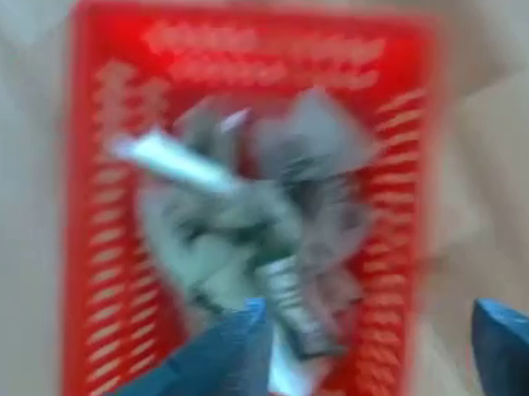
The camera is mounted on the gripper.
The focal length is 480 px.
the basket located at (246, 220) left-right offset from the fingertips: 0.042 meters left
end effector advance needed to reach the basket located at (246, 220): 0.072 meters
